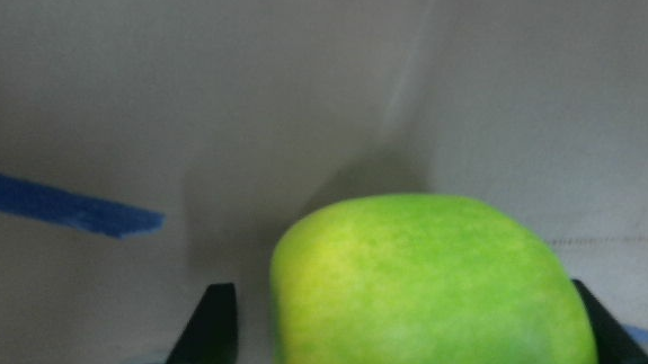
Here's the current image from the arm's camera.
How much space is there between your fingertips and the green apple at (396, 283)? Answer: It's 4.2 cm.
